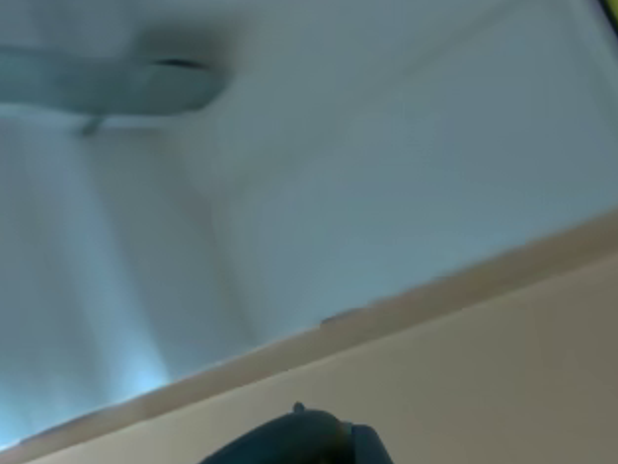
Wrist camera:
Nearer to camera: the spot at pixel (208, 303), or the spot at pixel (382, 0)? the spot at pixel (382, 0)
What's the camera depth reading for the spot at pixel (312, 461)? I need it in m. 0.08 m
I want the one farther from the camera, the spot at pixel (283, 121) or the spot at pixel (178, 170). the spot at pixel (178, 170)
